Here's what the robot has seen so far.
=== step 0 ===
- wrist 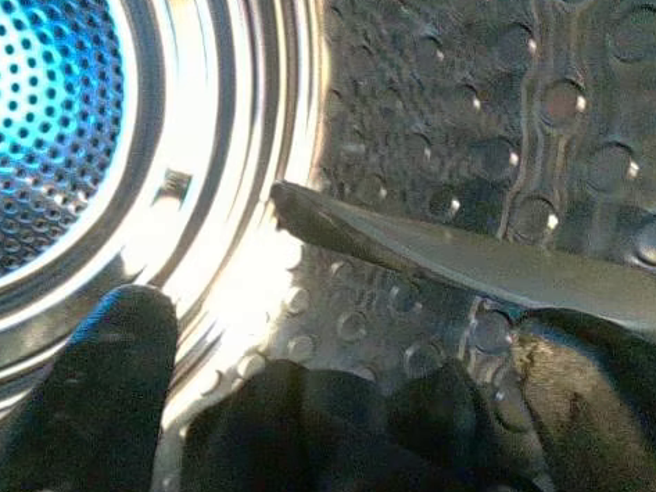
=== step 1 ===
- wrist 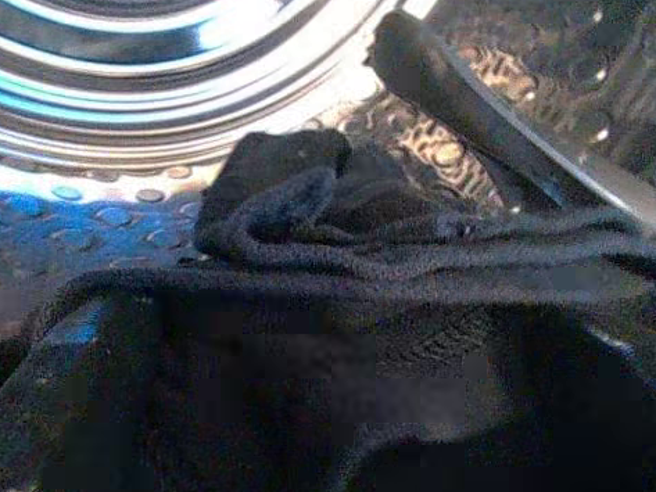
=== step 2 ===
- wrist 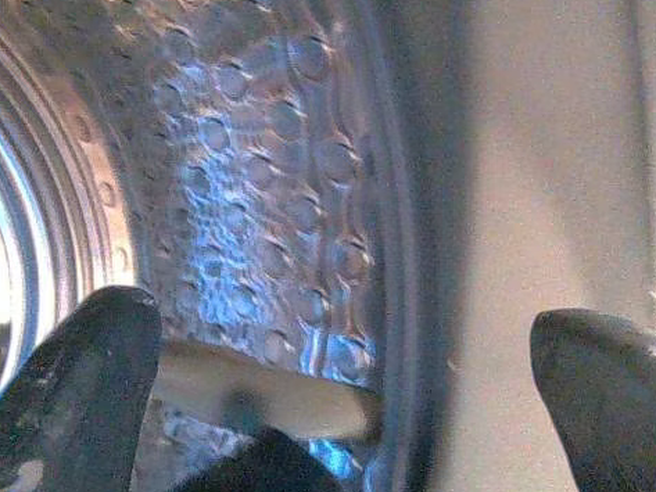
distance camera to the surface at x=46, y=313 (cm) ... 49.5
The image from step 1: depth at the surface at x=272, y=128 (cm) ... 50.7
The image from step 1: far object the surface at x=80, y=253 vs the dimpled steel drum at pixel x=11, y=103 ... dimpled steel drum at pixel x=11, y=103
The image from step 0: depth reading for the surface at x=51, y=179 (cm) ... 43.8
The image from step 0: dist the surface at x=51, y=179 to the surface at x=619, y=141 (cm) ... 39.3
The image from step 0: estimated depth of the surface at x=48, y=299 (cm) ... 43.5
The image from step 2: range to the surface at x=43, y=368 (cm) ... 6.6
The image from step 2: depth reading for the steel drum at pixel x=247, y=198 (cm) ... 36.9
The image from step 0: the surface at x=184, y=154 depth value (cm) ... 47.9
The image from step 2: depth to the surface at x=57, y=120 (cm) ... 45.7
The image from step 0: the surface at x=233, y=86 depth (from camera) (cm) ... 47.2
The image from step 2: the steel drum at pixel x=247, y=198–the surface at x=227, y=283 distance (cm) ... 7.1
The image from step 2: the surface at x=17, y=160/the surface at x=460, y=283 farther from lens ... surface at x=17, y=160
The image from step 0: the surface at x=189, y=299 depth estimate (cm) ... 46.5
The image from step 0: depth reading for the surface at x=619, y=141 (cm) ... 25.4
